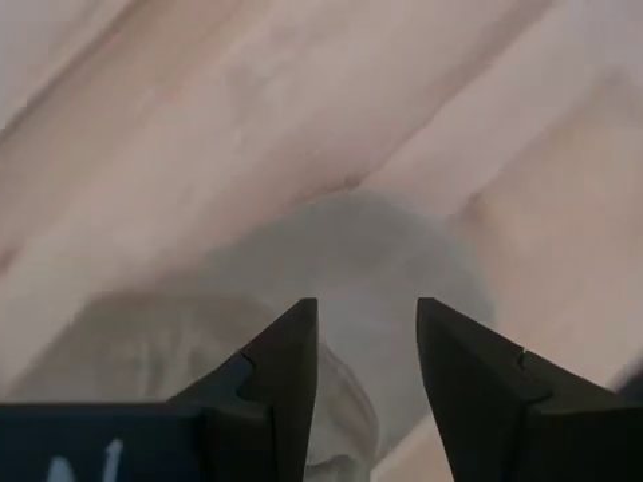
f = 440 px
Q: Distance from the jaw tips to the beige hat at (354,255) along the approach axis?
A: About 5.0in.
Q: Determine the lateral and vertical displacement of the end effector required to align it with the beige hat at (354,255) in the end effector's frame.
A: 0.1in to the right and 1.3in down.
